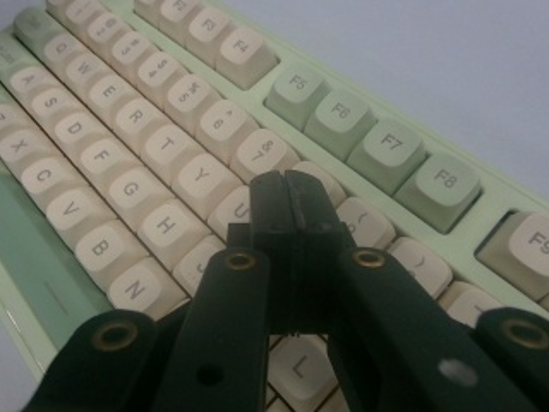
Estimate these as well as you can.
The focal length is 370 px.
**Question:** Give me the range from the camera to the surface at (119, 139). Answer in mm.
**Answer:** About 136 mm.

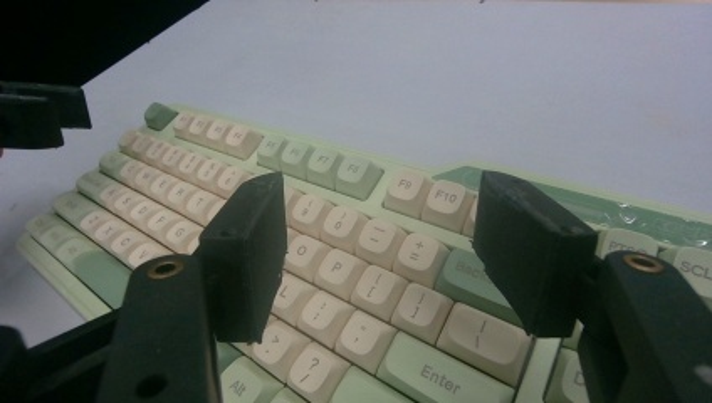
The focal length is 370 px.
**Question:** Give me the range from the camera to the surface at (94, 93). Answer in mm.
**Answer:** About 411 mm.

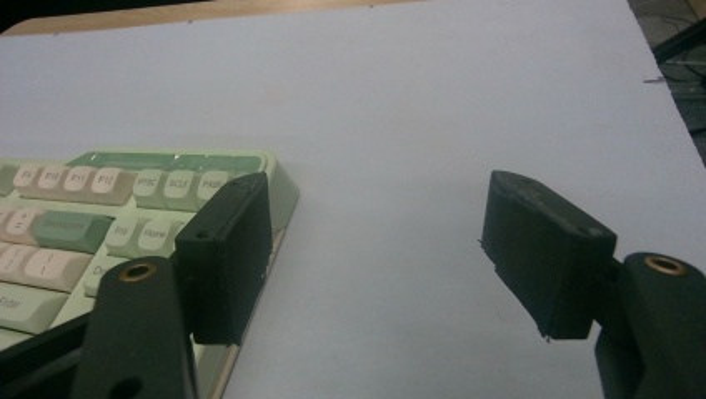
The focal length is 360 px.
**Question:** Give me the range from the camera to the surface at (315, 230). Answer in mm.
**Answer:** About 189 mm.

